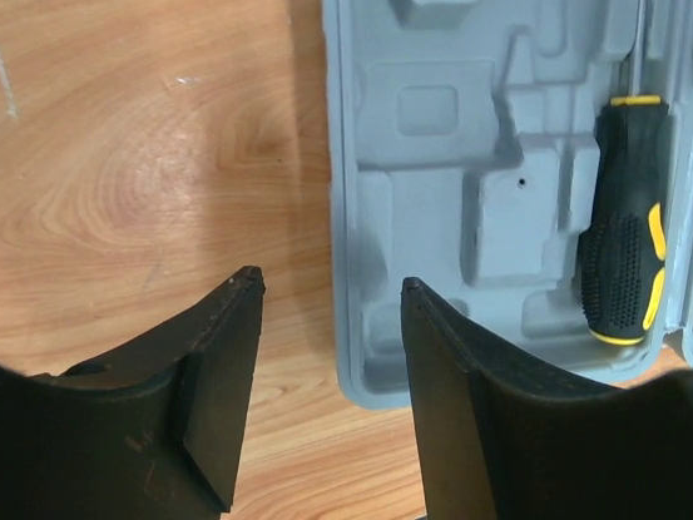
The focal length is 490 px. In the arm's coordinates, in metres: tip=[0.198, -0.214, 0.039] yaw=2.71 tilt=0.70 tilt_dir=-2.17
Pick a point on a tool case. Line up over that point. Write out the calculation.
Tool case: at (479, 34)
Going straight down, the gripper lands at: (320, 260)
Gap right in the picture ≈ 0.050 m
Gap up in the picture ≈ 0.078 m
Picture right, in the arm's axes = (cos(yaw), sin(yaw)) = (cos(2.71), sin(2.71)) = (-0.908, 0.418)
Picture up, in the arm's axes = (-sin(yaw), cos(yaw)) = (-0.418, -0.908)
Move = gap right × picture right + gap up × picture up = 0.050 × (-0.908, 0.418) + 0.078 × (-0.418, -0.908) = (-0.078, -0.050) m
Goal = tip + move = (0.198, -0.214) + (-0.078, -0.050) = (0.120, -0.264) m
Length of the move = √((-0.078)² + (-0.050)²) = 0.093 m
Lined up before moving (within 0.02 m)? 0.093 ≥ 0.02, so no
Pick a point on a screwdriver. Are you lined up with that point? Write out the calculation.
Screwdriver: at (623, 244)
Going straight down, the gripper lands at: (320, 260)
Gap right in the picture ≈ 0.098 m
Gap up in the picture ≈ 0.011 m
Picture right, in the arm's axes = (cos(yaw), sin(yaw)) = (cos(2.71), sin(2.71)) = (-0.908, 0.418)
Picture up, in the arm's axes = (-sin(yaw), cos(yaw)) = (-0.418, -0.908)
Move = gap right × picture right + gap up × picture up = 0.098 × (-0.908, 0.418) + 0.011 × (-0.418, -0.908) = (-0.094, 0.031) m
Goal = tip + move = (0.198, -0.214) + (-0.094, 0.031) = (0.104, -0.183) m
Length of the move = √((-0.094)² + 0.031²) = 0.099 m
Lined up (within 0.02 m)? 0.099 ≥ 0.02, so no
